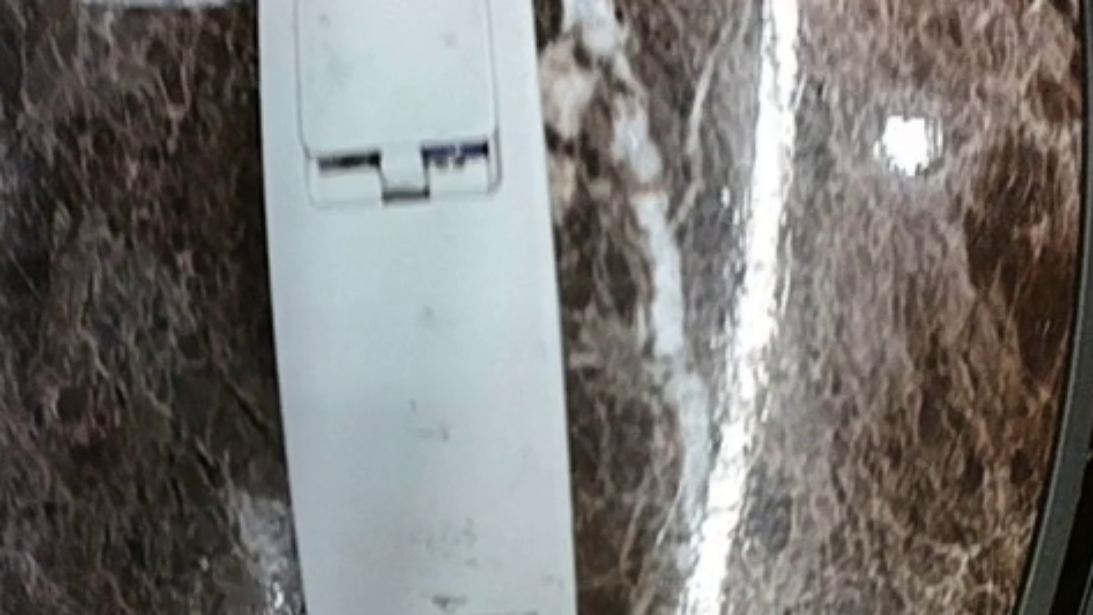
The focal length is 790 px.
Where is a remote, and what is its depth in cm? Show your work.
Pixel: (424, 331)
Opposite edges: (270, 304), (555, 280)
Apparent span = √((555 − 270)² + (304 − 280)²) = 286 px
Actual span ≈ 3.5 cm
Distance = focal length × actual span / apparent span = 790 × 3.5 / 286 = 9.7 cm
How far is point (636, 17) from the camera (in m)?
0.114
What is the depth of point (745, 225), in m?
0.115
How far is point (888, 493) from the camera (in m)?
0.115
